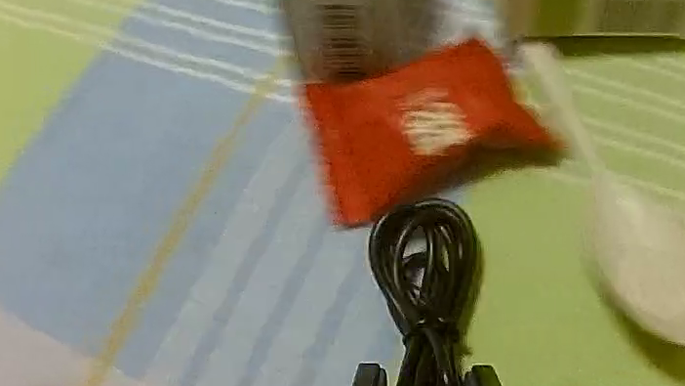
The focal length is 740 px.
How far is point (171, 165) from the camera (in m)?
0.219
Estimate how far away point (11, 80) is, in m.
0.242
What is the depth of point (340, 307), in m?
0.194
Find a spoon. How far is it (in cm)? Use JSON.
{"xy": [661, 271], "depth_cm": 18.4}
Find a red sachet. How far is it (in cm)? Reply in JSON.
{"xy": [401, 129], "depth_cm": 20.2}
